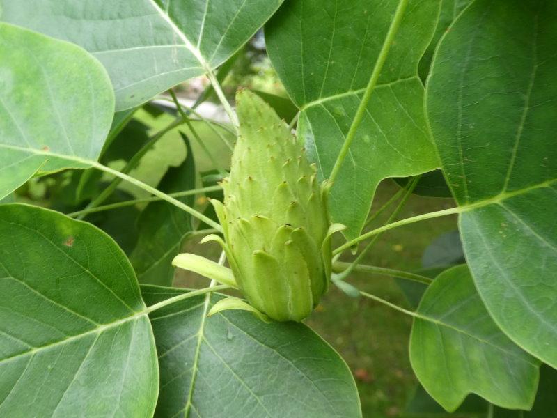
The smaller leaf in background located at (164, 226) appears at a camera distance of 30.8 cm.
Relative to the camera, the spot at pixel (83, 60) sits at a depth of 24.0 cm.
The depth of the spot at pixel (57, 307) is 21.7 cm.
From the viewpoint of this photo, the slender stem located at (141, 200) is 27.0 cm away.
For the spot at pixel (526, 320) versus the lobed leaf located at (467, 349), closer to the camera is the spot at pixel (526, 320).
